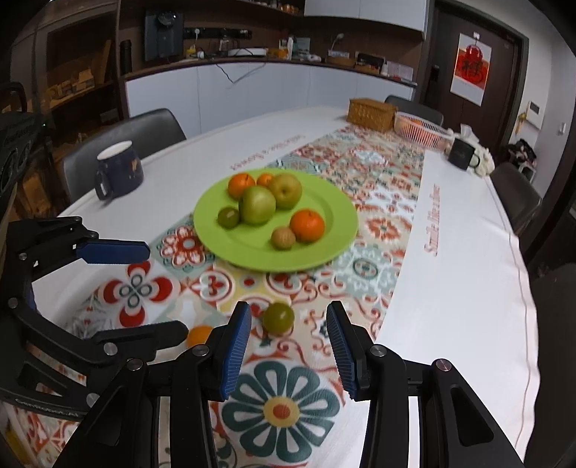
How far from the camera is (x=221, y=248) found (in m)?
0.244

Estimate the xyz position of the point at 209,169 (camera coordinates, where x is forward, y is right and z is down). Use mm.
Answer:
(427, -157, -130)

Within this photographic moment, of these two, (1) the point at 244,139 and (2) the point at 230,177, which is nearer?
(2) the point at 230,177

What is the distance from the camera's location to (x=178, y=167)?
0.434 meters

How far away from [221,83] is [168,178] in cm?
99.2

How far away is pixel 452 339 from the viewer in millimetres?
188

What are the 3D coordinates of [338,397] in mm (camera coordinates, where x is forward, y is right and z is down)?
(153, 42, 135)

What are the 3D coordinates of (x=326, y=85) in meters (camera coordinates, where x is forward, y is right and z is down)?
(1.665, 0.328, -1.289)

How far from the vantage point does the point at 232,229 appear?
0.287 meters

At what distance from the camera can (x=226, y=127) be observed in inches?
25.57

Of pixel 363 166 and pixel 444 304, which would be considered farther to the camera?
pixel 363 166

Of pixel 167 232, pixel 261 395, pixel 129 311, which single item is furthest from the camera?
pixel 167 232

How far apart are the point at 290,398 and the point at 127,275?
227 millimetres

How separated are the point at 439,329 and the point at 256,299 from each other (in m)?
0.206

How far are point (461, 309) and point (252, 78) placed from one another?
1528mm

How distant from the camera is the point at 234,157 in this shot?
0.471 m

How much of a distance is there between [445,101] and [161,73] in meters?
2.233

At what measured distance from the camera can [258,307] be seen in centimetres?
21.5

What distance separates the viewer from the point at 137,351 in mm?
81

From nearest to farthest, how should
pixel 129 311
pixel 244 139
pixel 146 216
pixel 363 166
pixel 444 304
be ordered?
pixel 129 311, pixel 444 304, pixel 146 216, pixel 363 166, pixel 244 139

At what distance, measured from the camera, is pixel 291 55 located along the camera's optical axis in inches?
61.39

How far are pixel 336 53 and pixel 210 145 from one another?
1.928 meters

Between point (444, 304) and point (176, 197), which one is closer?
point (444, 304)
